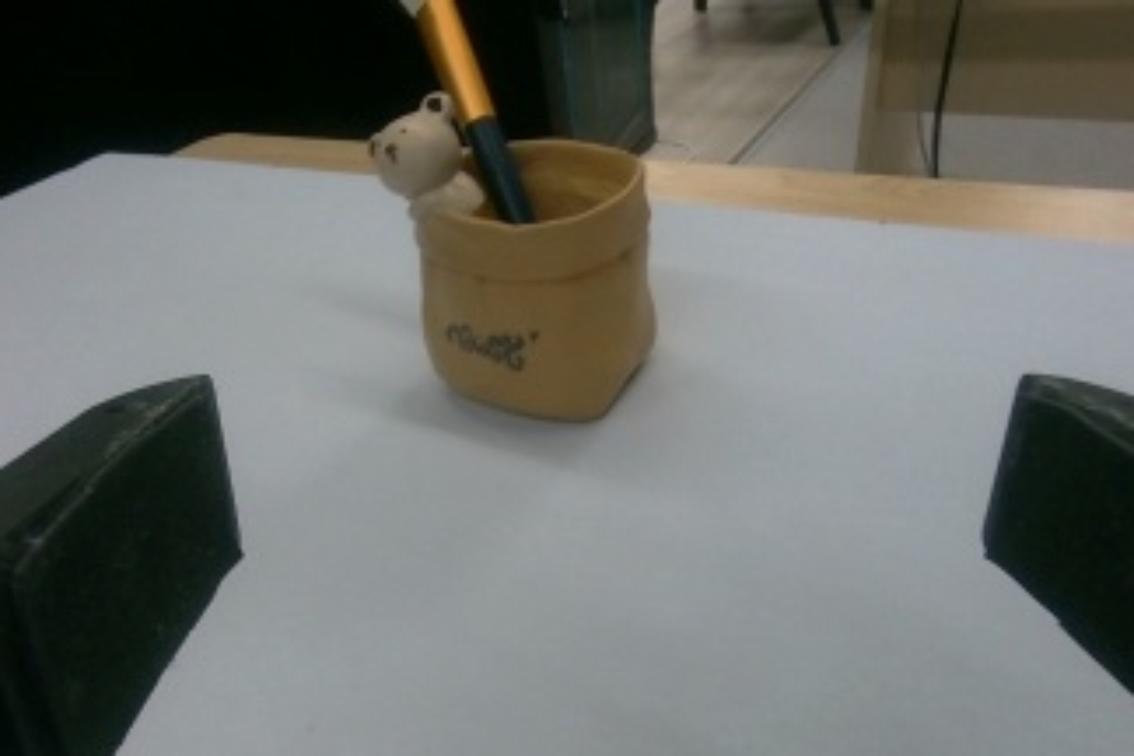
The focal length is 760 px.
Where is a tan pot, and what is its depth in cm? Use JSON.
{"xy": [537, 306], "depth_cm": 24.2}
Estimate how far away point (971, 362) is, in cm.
26.4
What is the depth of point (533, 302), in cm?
24.2
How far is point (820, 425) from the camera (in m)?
0.251
